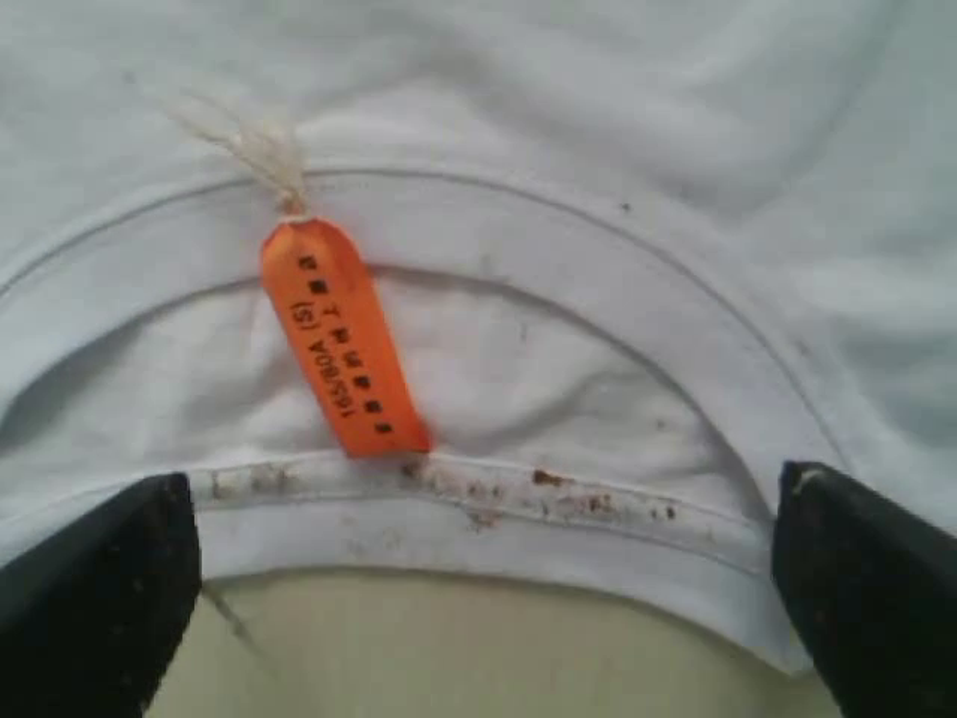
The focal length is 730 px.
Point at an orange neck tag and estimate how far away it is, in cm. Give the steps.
Pixel: (317, 280)
Edge pixels: (291, 224), (393, 450)
Apparent size = sqrt((393 - 291)**2 + (450 - 224)**2) = 248 px
True size ~ 4.7 cm
Depth = focal length * true size / apparent size = 730 * 4.7 / 248 = 13.8 cm
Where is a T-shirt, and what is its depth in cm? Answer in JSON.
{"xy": [649, 228], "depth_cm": 13.8}
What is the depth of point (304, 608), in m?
0.162
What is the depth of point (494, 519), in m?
0.153
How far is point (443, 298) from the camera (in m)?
0.144
